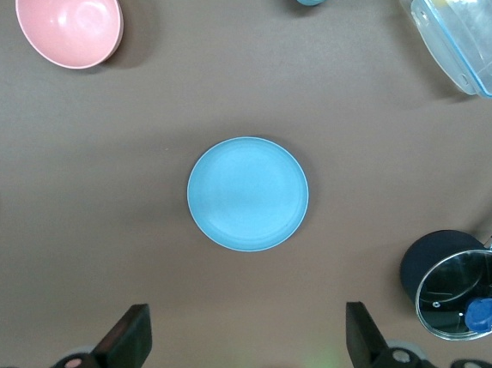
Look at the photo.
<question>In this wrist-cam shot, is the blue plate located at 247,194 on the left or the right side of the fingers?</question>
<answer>Left, judging by the image.</answer>
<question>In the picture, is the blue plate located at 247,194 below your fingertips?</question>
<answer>No.</answer>
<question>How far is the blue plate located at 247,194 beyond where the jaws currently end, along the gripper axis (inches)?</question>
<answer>16.1 in along the approach axis.</answer>
